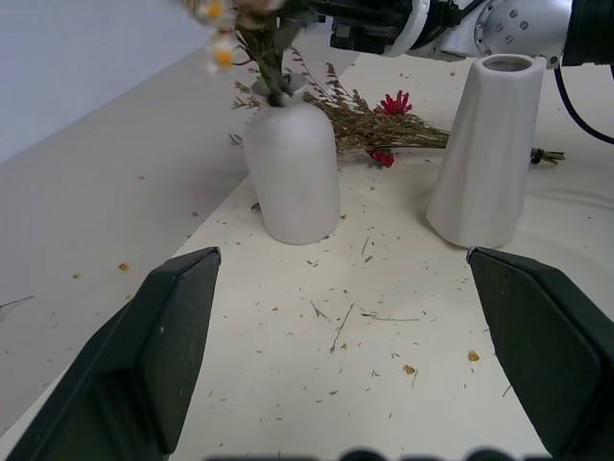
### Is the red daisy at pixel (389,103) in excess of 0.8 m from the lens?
No.

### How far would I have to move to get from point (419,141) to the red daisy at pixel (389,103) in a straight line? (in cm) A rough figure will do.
5 cm.

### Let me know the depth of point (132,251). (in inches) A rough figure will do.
14 in.

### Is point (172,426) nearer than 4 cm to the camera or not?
No.

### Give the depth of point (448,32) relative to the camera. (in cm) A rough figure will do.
28 cm.

